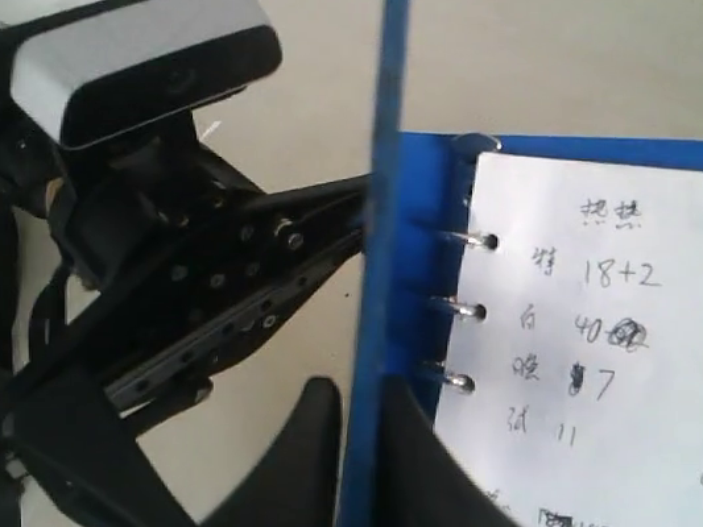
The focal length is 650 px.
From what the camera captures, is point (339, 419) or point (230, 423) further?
point (230, 423)

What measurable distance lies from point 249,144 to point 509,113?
0.783ft

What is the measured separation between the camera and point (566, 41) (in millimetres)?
388

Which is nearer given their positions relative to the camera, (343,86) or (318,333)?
(318,333)

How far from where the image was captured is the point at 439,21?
48.4 centimetres

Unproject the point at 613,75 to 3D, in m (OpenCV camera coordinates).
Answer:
(0.141, -0.101, 0.349)

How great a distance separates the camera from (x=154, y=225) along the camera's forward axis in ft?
0.589

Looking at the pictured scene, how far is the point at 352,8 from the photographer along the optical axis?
58.2 cm

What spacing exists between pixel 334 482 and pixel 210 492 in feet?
0.921

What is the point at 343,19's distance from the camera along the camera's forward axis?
0.579 metres

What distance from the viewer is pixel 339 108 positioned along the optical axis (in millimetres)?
491

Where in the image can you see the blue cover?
(375, 291)

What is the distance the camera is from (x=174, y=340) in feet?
0.612

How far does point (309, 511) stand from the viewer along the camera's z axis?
7.5cm

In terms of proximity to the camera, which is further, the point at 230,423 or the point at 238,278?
the point at 230,423

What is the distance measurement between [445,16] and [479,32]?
5.1cm

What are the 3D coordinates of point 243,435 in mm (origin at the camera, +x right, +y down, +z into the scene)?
(-57, 91, 349)

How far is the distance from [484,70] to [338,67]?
0.504 feet
